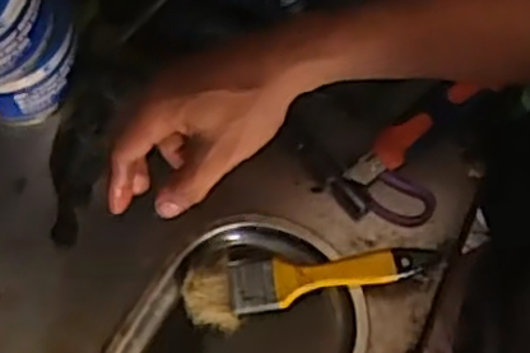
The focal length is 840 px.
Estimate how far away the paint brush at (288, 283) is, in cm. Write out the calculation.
Edge pixels: (182, 280), (434, 267)
Physical size parallel to the image plane ≈ 17.6 cm
Size in pixels = √((434 − 182)² + (280 − 267)²) = 252 px
Distance = focal length × physical size ÷ size in pixels = 840 × 17.6 ÷ 252 = 58.7 cm
